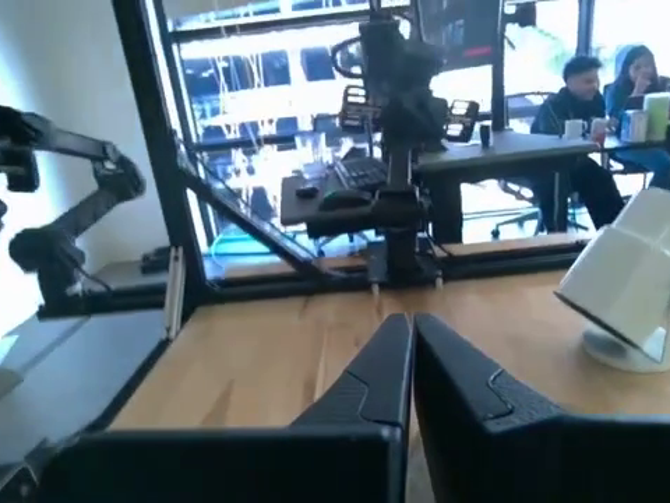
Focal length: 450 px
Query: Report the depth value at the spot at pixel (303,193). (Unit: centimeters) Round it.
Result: 128 cm, roughly.
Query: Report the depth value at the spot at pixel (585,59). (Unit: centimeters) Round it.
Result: 230 cm, roughly.
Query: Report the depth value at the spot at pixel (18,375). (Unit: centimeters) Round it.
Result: 66 cm, roughly.
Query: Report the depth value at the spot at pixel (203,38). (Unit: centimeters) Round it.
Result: 307 cm, roughly.
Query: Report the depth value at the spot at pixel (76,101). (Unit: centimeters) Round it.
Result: 263 cm, roughly.
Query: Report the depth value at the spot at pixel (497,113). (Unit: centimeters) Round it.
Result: 144 cm, roughly.
